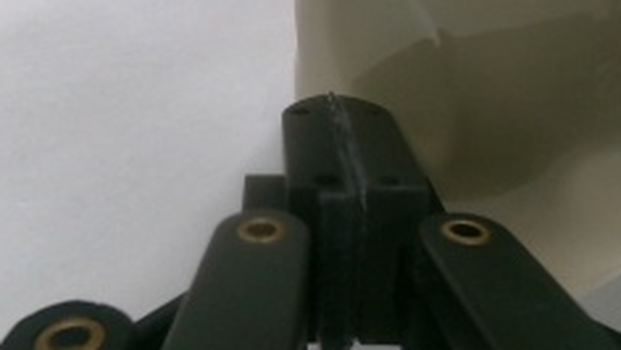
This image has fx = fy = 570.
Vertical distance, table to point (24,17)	0 millimeters
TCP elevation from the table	34 millimeters
